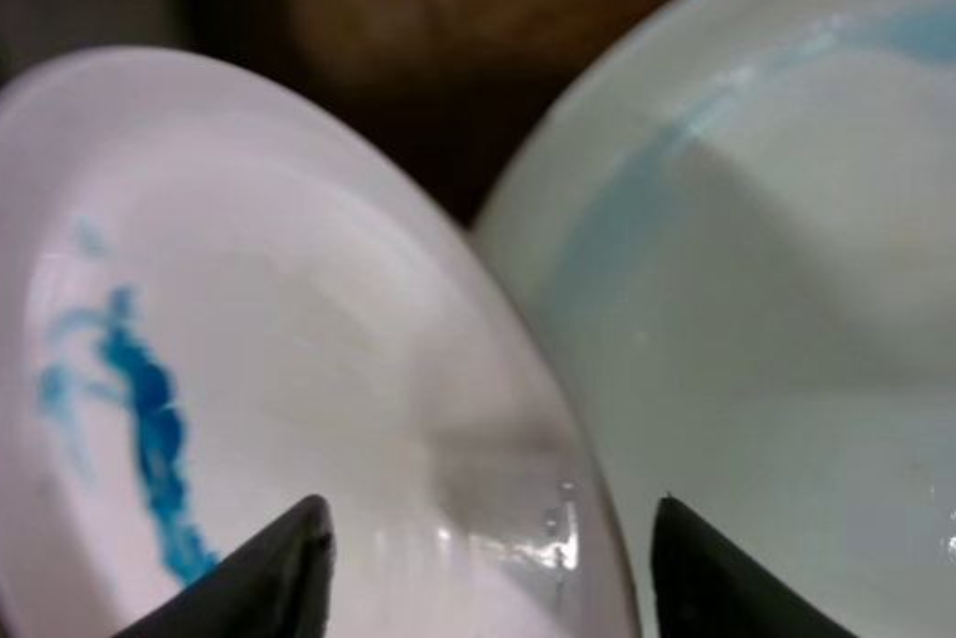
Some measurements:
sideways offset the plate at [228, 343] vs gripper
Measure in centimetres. 6.3 centimetres to the left, roughly.
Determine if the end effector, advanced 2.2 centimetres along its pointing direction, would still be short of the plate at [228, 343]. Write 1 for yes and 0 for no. 1
